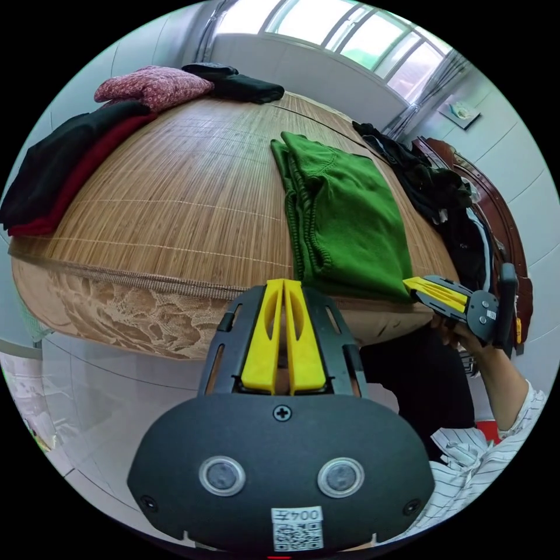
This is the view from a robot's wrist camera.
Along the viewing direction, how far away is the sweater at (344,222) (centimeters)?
Somewhere near 32 cm.
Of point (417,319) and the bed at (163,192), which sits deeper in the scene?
Point (417,319) is further.
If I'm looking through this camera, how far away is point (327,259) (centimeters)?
It's 23 cm away.
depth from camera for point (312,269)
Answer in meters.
Looks like 0.25 m.
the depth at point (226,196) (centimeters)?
About 28 cm.
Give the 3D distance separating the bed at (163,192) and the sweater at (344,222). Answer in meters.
Roughly 0.37 m in a straight line.
